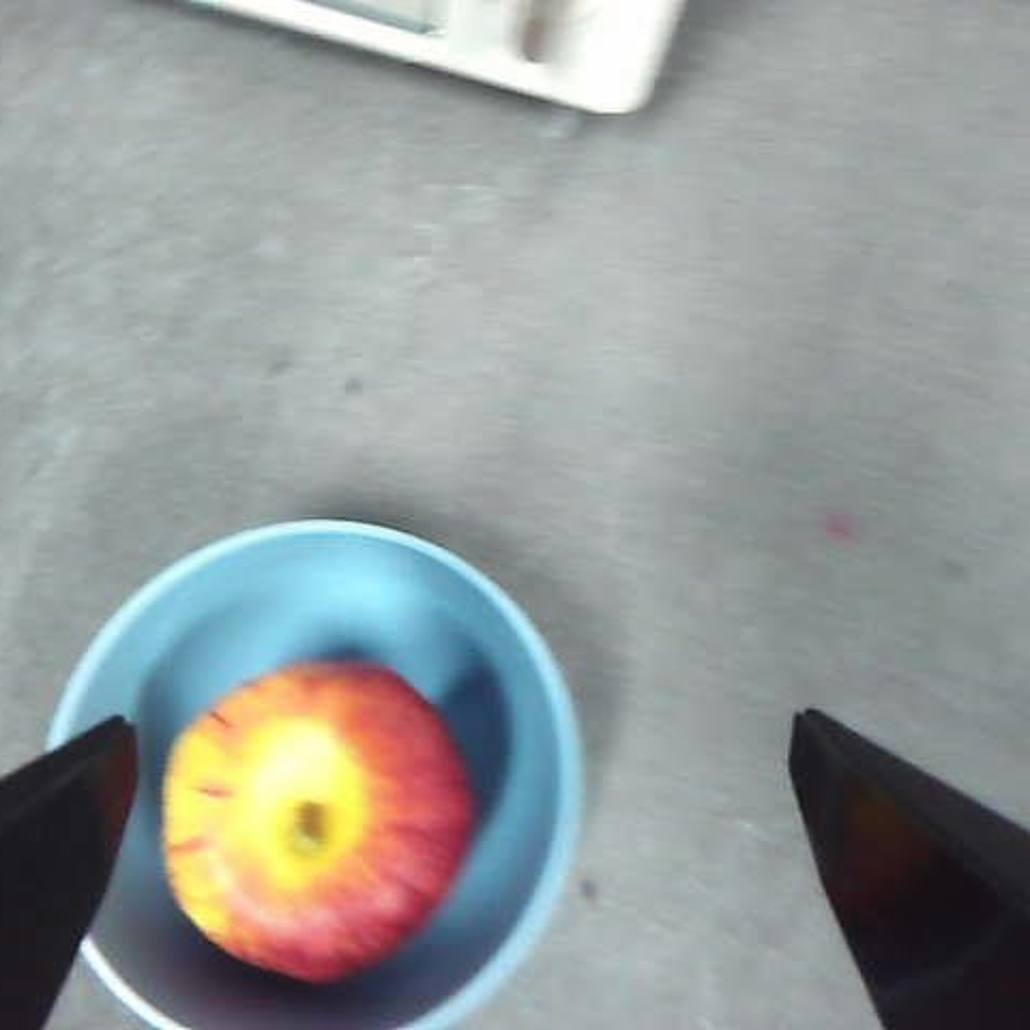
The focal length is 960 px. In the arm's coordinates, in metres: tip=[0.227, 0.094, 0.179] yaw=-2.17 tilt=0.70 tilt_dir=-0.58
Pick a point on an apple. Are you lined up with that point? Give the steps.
Apple: at (316, 792)
Going straight down, the gripper lands at: (469, 790)
Error right in the picture ≈ -0.033 m
Error up in the picture ≈ -0.001 m
Picture right, in the arm's axes = (cos(yaw), sin(yaw)) = (cos(-2.17), sin(-2.17)) = (-0.564, -0.826)
Picture up, in the arm's axes = (-sin(yaw), cos(yaw)) = (0.826, -0.564)
Move = error right * picture right + error up * picture up = -0.033 * (-0.564, -0.826) + (-0.001) * (0.826, -0.564) = (0.018, 0.028) m
Goal = tip + move = (0.227, 0.094) + (0.018, 0.028) = (0.245, 0.122) m
Distance to move = sqrt(0.018^2 + 0.028^2) = 0.033 m
Lined up (within 0.02 m)? 0.033 >= 0.02, so no
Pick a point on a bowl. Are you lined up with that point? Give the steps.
Bowl: at (265, 599)
Going straight down, the gripper lands at: (469, 790)
Error right in the picture ≈ -0.056 m
Error up in the picture ≈ 0.052 m
Picture right, in the arm's axes = (cos(yaw), sin(yaw)) = (cos(-2.17), sin(-2.17)) = (-0.564, -0.826)
Picture up, in the arm's axes = (-sin(yaw), cos(yaw)) = (0.826, -0.564)
Move = error right * picture right + error up * picture up = -0.056 * (-0.564, -0.826) + 0.052 * (0.826, -0.564) = (0.075, 0.017) m
Goal = tip + move = (0.227, 0.094) + (0.075, 0.017) = (0.302, 0.111) m
Distance to move = sqrt(0.075^2 + 0.017^2) = 0.077 m
Lined up (within 0.02 m)? 0.077 >= 0.02, so no
